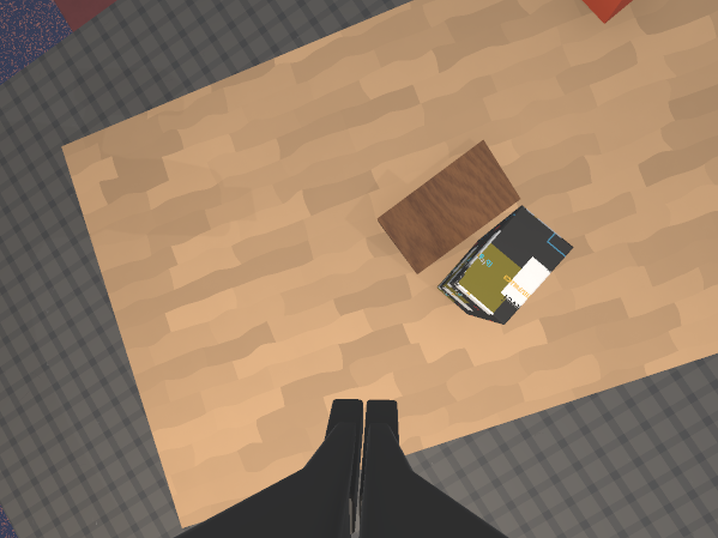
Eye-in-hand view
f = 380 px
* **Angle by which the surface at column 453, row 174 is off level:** 14 degrees
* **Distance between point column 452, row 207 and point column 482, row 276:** 0.124m
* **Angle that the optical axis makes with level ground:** 82 degrees
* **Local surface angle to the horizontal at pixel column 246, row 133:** 0 degrees
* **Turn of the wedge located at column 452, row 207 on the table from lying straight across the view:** 36 degrees
